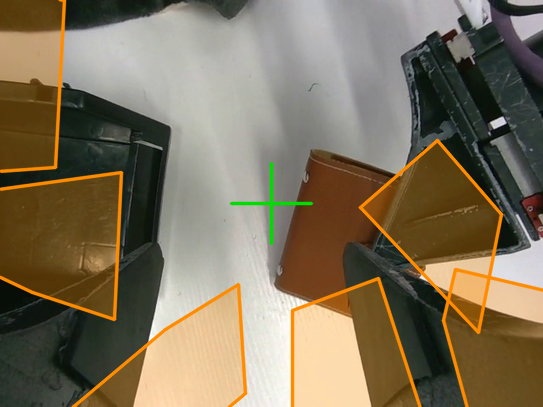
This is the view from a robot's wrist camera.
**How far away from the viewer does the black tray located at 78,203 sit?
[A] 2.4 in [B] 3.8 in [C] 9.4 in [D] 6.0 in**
[C] 9.4 in

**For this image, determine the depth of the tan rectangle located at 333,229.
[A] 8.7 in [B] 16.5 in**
[A] 8.7 in

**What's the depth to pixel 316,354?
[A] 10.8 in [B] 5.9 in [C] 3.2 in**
[A] 10.8 in

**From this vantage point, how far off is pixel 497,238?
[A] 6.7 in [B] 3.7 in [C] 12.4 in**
[A] 6.7 in

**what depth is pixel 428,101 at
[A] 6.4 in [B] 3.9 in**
[A] 6.4 in

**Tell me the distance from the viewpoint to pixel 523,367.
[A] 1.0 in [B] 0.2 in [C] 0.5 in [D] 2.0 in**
[D] 2.0 in

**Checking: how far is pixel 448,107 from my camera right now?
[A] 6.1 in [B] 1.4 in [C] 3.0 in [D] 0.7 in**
[A] 6.1 in

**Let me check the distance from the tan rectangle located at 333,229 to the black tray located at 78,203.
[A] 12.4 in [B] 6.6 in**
[B] 6.6 in

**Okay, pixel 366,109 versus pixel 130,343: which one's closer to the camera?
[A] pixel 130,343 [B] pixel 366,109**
[A] pixel 130,343

